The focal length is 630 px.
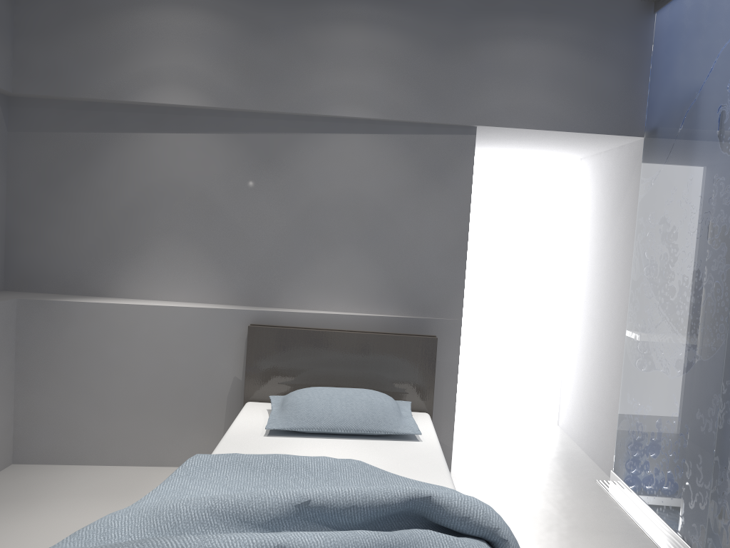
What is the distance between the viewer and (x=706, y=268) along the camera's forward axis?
111 inches

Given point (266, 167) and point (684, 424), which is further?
point (266, 167)

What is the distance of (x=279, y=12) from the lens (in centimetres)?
346

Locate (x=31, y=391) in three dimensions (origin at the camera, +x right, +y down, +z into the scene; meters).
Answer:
(-1.79, 0.63, 3.40)

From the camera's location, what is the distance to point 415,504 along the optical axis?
192 centimetres

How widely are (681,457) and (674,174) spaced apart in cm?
137

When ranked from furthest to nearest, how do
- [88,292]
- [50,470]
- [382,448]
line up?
[88,292]
[50,470]
[382,448]

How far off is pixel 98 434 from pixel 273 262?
4.38 feet

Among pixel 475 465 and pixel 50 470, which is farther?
pixel 475 465

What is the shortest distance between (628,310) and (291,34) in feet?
8.01

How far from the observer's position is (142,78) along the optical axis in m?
3.45

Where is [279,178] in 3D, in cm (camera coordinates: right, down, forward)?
(-48, -54, 358)

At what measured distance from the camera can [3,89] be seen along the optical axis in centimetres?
336

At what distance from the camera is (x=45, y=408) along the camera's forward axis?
3.41 m

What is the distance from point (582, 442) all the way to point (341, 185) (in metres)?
2.38

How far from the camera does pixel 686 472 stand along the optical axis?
2.88 meters

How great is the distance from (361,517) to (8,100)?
310 centimetres

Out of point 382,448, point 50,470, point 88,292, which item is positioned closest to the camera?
point 382,448

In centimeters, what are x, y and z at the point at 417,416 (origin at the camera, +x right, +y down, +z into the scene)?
(27, 75, 332)

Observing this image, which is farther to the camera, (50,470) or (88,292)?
(88,292)

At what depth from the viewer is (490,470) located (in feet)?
12.4

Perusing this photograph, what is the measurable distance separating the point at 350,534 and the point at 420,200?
2.22 meters

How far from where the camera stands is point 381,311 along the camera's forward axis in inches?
143
